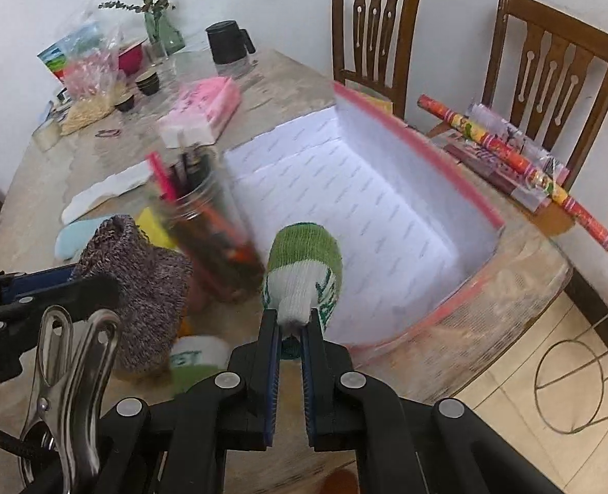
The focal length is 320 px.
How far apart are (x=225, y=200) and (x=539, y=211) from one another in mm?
753

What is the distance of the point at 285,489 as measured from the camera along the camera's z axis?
191mm

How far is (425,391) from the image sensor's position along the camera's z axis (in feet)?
0.73

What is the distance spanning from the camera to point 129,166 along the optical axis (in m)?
0.48

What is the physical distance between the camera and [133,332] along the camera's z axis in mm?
144

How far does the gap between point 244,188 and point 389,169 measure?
17.8cm

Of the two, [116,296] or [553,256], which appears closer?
[116,296]

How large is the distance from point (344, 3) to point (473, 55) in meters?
0.52

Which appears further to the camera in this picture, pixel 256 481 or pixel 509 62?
pixel 509 62

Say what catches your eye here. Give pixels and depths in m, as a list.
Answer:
- worktop (292,85): 0.560 m
- open red box (463,194): 0.228 m
- green-and-white sock roll (304,272): 0.118 m
- knitted roll (137,287): 0.146 m

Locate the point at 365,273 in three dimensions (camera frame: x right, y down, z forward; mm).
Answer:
(56, 25, 289)

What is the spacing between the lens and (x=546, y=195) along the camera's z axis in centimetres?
63.6

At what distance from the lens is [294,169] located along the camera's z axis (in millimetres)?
393

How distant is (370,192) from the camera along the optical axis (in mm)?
350

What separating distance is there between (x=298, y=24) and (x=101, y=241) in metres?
1.44

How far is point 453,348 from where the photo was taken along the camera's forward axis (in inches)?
9.38

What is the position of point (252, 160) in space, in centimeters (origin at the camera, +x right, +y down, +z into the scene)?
(-6.5, -11.0, 39.1)

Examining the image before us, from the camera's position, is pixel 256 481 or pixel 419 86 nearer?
pixel 256 481
